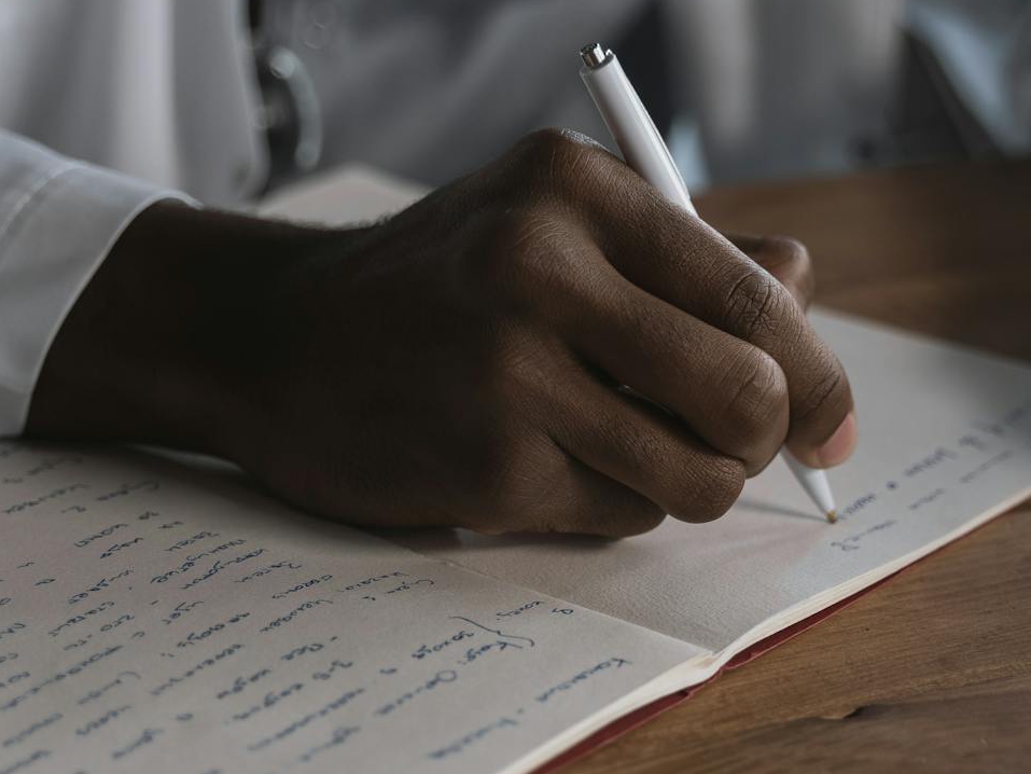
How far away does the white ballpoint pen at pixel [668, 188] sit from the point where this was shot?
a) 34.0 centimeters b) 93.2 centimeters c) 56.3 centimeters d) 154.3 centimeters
c
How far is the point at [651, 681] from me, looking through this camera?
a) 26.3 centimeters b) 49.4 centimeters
b
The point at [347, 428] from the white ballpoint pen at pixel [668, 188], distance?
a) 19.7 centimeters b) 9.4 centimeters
b
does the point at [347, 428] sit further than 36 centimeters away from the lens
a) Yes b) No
a
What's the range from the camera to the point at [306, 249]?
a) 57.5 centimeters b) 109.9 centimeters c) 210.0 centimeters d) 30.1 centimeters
a
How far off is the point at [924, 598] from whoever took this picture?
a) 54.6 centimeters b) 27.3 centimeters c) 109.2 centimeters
a
